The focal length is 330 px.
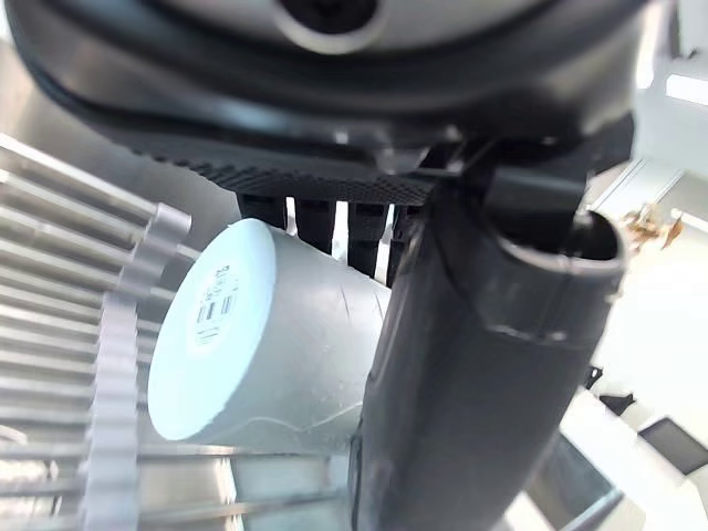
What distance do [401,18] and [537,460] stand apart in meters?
0.07

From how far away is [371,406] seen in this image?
7.4cm

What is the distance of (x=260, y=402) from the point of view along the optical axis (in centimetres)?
8.3

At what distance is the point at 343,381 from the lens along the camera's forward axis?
0.09m

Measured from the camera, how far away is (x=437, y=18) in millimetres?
39

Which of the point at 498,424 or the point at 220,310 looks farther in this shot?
the point at 220,310

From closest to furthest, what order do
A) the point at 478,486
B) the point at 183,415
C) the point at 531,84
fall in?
1. the point at 531,84
2. the point at 478,486
3. the point at 183,415

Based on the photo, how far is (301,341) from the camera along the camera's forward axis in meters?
0.09

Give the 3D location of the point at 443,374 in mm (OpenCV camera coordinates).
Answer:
(12, 16, 56)

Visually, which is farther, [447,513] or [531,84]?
[447,513]

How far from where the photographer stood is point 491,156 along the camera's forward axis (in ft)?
0.16

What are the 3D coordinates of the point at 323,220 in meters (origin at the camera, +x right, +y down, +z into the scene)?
(-0.016, -0.020, 0.118)

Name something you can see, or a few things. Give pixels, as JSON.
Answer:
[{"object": "cup", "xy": [253, 343]}]

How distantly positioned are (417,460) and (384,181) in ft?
0.19

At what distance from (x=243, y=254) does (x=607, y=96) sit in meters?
0.09

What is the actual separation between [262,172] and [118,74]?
2.9 cm

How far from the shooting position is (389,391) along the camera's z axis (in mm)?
66

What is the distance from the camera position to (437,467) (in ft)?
0.21
